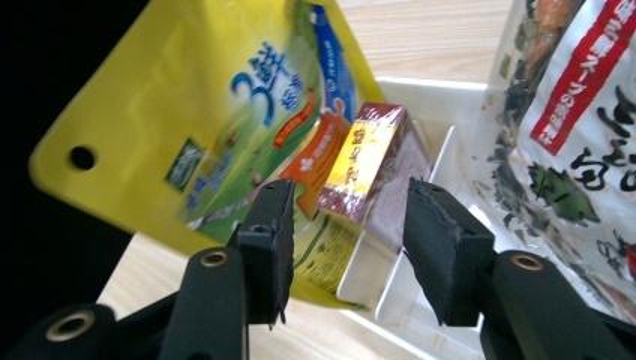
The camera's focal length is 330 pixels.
the small maroon-and-yellow box at (366, 161) range from camera	14.5cm
the spot at pixel (113, 69) → the small maroon-and-yellow box at (366, 161) length	9.9cm
the spot at pixel (350, 246) distance from lens	19.1cm
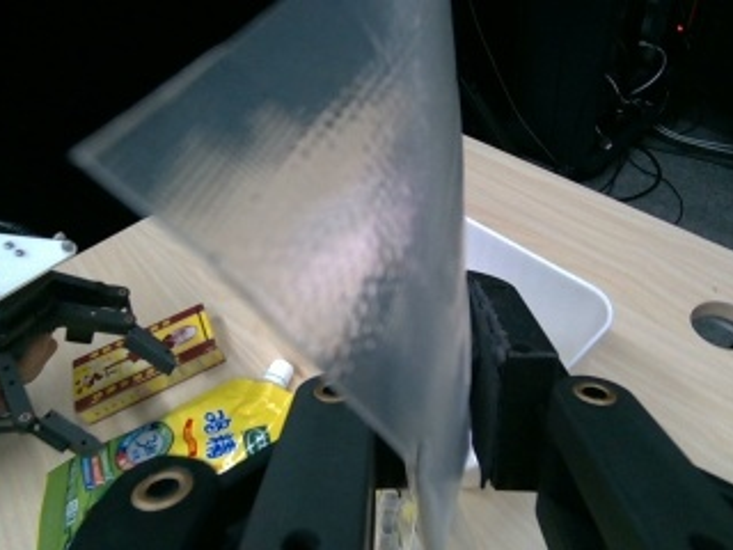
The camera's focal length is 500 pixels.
the small red-and-yellow packet at (113, 383) range from camera	42.2cm
the spot at pixel (656, 69) → the small red-and-yellow packet at (113, 383) length	170.2cm
the spot at pixel (656, 69) distance from lens	149.4cm
